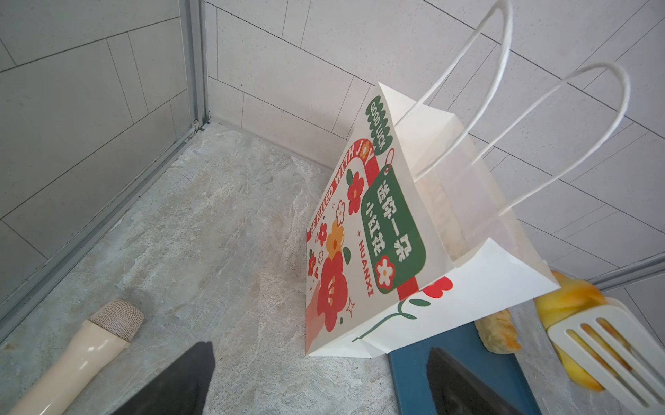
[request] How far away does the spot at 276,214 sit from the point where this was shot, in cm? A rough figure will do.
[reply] 47 cm
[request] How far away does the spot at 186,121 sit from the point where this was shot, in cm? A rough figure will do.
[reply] 54 cm
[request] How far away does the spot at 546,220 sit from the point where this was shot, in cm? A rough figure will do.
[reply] 63 cm
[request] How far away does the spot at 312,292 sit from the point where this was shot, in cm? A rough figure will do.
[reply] 34 cm
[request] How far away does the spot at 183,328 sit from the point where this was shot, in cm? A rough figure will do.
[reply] 31 cm
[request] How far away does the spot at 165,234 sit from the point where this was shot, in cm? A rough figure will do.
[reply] 38 cm
